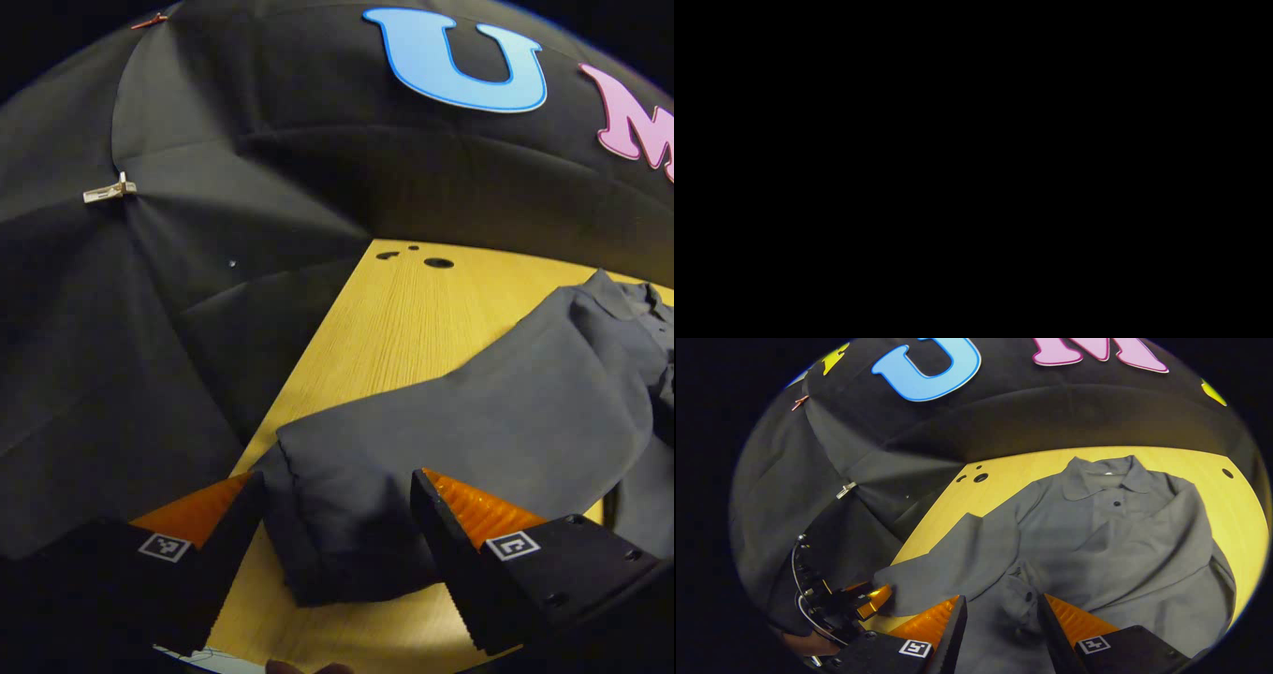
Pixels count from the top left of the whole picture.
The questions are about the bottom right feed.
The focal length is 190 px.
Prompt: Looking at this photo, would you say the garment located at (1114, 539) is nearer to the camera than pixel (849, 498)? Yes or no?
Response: yes

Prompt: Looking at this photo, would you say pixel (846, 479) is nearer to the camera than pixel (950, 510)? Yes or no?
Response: no

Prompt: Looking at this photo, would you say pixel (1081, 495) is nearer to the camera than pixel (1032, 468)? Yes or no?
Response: yes

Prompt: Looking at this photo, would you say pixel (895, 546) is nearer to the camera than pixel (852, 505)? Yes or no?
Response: no

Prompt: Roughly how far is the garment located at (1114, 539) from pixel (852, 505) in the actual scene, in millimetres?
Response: roughly 967 mm

